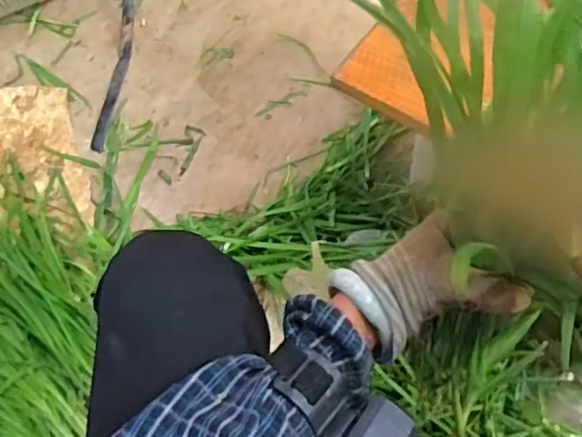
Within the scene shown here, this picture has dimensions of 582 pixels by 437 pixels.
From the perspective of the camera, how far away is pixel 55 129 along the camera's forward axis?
3.311ft

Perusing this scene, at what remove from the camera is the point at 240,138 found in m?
0.99

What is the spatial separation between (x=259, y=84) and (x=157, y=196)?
273 millimetres

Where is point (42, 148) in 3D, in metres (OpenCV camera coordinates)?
(-0.427, -0.127, 0.997)

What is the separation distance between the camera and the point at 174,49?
1.08 meters

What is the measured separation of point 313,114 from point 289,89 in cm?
7.0

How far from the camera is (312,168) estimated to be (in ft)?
3.14

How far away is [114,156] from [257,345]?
631mm

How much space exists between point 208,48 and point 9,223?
0.46 meters

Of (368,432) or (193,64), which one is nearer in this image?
(368,432)

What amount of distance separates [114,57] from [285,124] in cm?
35.9

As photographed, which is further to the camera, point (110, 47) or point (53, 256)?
point (110, 47)

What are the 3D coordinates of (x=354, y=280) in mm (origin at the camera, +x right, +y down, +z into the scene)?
(44, 40, 414)

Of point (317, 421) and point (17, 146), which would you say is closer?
point (317, 421)

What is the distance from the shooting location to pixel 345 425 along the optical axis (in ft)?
1.24

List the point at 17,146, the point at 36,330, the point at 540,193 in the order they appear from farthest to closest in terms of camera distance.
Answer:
the point at 17,146, the point at 36,330, the point at 540,193

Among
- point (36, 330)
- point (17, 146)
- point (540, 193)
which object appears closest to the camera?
point (540, 193)

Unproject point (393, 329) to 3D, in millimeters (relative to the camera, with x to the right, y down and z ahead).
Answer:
(69, 71, 403)

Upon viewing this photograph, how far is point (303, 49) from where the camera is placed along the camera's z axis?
1.06 metres

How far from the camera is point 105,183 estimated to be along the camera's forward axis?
3.168 ft

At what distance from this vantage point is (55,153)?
992 millimetres

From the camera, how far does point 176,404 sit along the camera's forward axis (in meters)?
0.38

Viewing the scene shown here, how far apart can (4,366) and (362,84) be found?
57.4 cm
